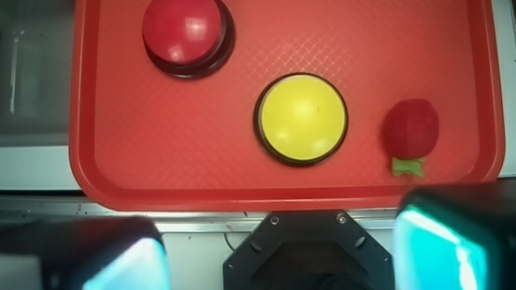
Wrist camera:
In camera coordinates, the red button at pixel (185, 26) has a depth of 25.8 cm.
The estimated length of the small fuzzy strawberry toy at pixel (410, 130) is 7.1 cm.
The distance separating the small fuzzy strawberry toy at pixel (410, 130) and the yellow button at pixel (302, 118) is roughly 9.4 cm.
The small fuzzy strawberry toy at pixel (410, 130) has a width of 4.7 cm.
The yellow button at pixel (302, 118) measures 8.0 cm across.
